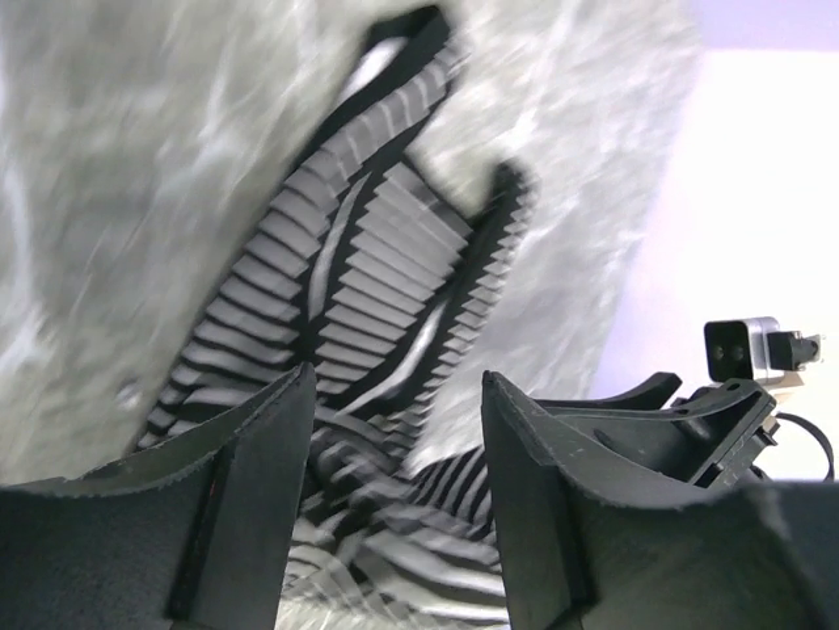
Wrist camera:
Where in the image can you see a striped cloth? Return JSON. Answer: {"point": [382, 251]}
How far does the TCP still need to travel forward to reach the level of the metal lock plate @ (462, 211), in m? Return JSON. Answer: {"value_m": null}
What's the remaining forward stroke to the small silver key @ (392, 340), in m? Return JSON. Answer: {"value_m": null}
